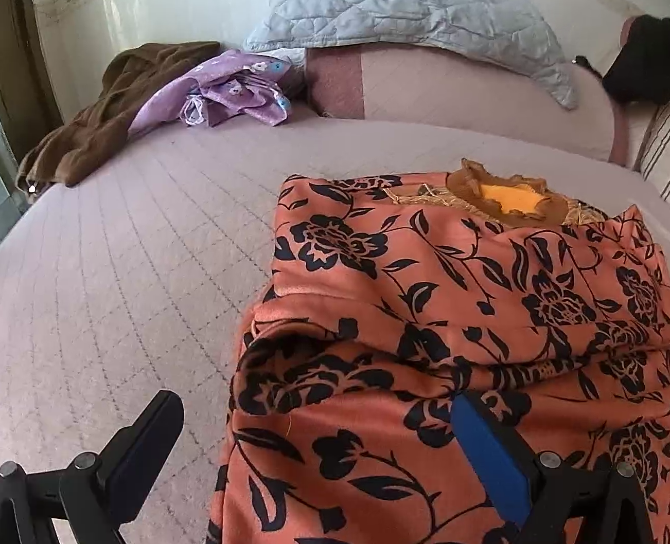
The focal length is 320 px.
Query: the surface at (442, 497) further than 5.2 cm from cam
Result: yes
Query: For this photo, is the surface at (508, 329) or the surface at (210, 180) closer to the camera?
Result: surface at (508, 329)
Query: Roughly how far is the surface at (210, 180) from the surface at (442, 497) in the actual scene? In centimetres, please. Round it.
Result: 37
